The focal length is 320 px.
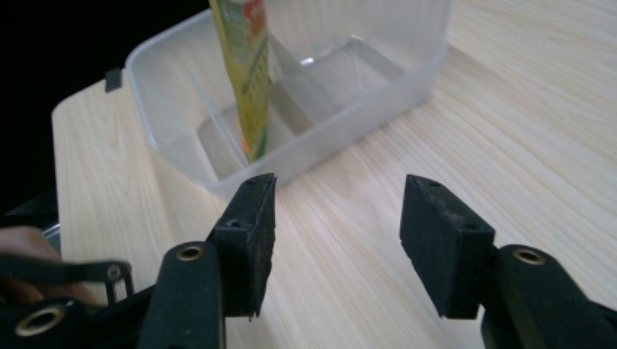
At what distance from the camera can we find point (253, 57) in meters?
0.209

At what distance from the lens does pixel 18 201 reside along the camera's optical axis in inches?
38.88

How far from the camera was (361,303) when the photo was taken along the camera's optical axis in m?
0.206

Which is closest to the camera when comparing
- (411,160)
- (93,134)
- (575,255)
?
(575,255)

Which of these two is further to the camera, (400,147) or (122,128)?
(122,128)

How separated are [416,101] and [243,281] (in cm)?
25.2

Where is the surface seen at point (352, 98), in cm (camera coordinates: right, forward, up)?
(4.4, 31.0, 7.5)

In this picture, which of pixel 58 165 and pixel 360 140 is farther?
pixel 58 165

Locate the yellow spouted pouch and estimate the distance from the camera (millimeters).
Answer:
[248,71], 199 millimeters

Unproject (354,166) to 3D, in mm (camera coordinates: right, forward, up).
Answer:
(38, 265, 7)

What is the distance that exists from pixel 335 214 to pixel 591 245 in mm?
164

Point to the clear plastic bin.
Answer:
(182, 156)

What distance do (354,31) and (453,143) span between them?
17.3 cm

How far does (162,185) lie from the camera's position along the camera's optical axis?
29.9cm

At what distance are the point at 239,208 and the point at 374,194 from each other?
18.0cm

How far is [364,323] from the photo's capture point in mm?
199

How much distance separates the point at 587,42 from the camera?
28.7 centimetres

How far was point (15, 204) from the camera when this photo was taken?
98.8cm

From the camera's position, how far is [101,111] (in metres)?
0.385
